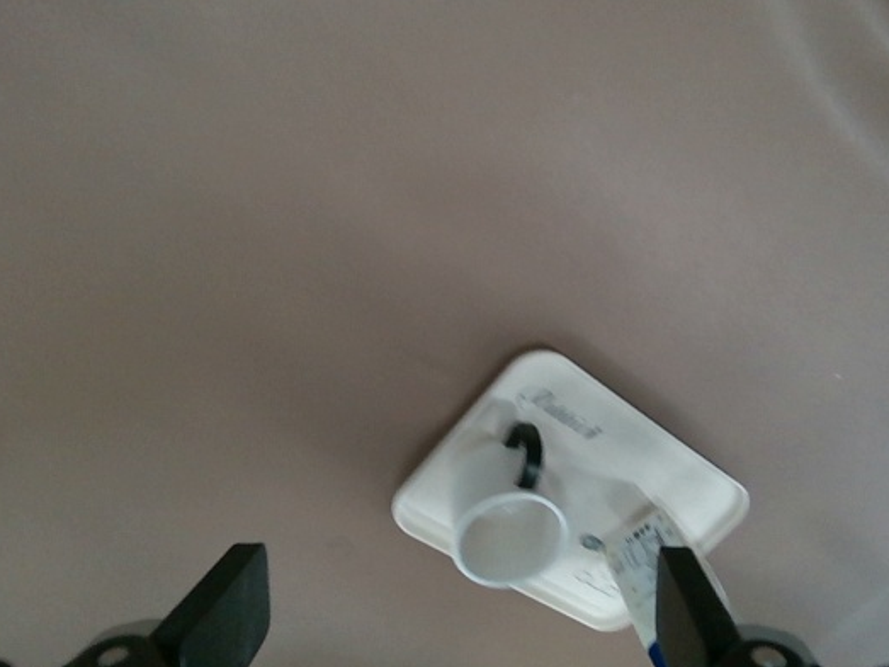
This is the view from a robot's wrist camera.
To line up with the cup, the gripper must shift right.
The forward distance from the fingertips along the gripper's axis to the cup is 394 millimetres.
